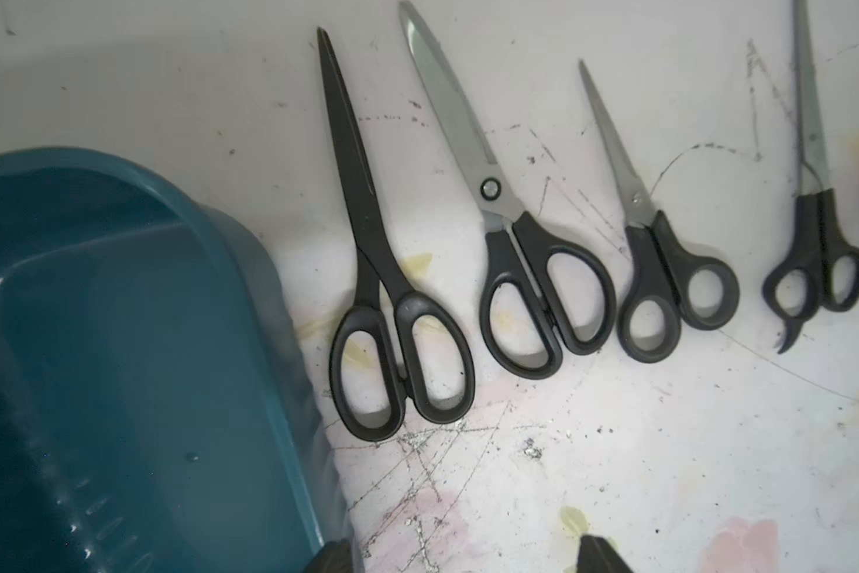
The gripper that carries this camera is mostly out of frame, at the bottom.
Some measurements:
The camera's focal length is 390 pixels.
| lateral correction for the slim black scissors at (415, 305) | left |
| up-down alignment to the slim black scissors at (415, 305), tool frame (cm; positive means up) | 1.6 |
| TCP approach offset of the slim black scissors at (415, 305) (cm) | 11.5 |
